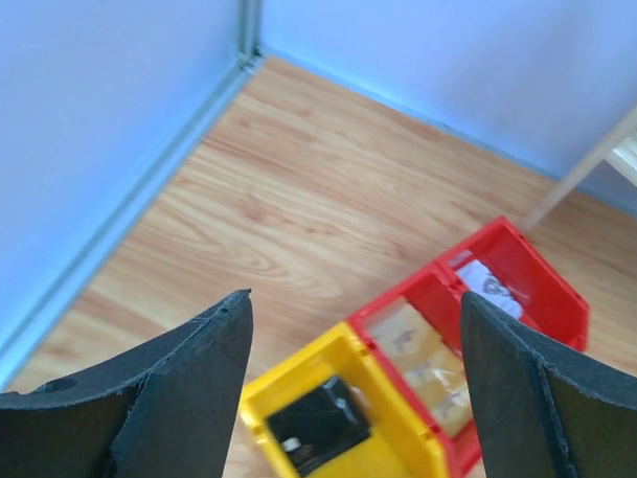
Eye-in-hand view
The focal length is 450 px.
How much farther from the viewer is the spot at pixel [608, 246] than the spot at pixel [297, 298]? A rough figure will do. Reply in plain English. About 12 cm further away.
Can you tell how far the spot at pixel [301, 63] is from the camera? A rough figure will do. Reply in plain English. Approximately 72 cm.
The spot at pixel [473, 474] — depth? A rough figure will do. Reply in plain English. Somewhere near 43 cm.
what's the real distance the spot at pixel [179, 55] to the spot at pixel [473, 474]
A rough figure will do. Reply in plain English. Somewhere around 57 cm.
